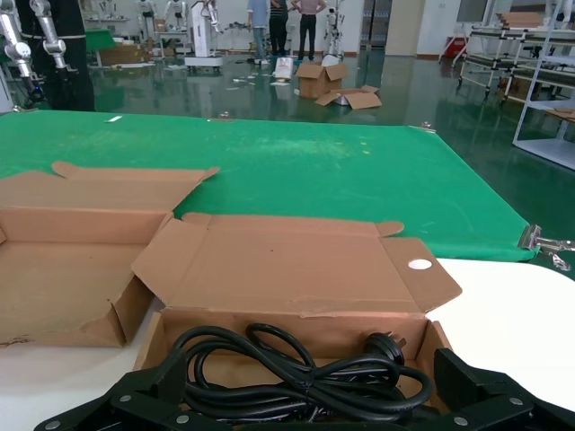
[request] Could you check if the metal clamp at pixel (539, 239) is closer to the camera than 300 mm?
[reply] no
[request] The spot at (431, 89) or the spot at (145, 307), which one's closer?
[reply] spot at (145, 307)
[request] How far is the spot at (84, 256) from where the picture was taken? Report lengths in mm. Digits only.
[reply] 453
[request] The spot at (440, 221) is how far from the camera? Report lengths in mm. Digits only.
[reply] 525
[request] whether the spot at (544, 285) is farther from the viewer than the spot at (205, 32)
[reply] no
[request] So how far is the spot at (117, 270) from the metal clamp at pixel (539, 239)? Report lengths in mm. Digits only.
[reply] 549
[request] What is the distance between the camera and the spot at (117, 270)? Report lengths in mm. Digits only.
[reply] 432
